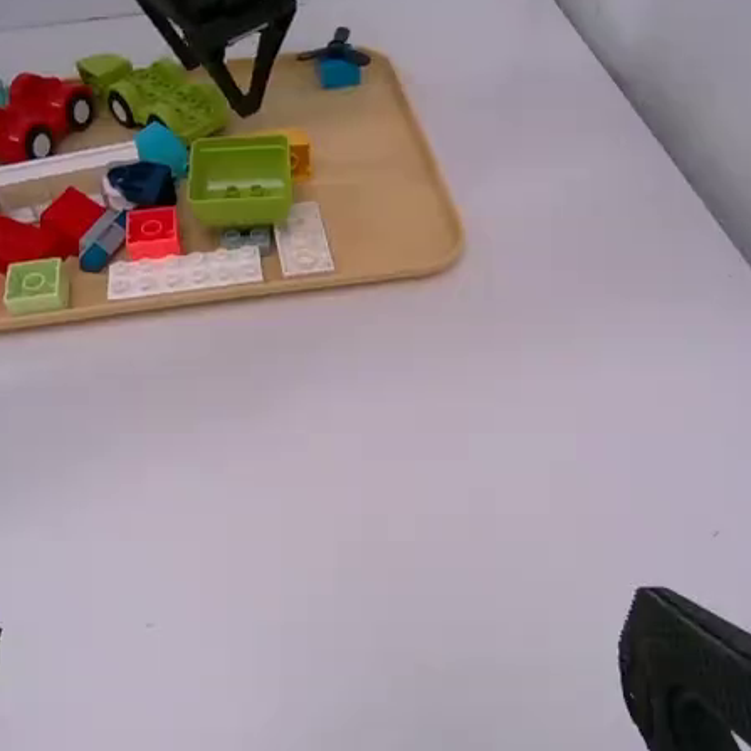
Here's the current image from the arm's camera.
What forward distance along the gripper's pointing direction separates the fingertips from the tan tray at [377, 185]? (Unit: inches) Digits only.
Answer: 16.5
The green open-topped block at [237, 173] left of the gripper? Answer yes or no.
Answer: yes
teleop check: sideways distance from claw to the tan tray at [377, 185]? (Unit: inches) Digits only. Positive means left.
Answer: -1.8
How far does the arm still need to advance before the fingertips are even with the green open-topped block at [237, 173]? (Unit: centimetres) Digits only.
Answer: 39.1
